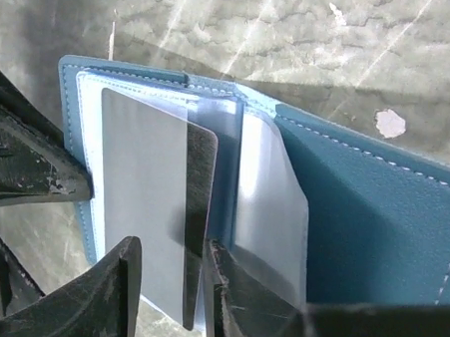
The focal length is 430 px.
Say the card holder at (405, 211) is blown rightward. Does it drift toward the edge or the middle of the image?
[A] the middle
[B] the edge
B
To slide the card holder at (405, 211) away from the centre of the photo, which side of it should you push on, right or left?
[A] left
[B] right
A
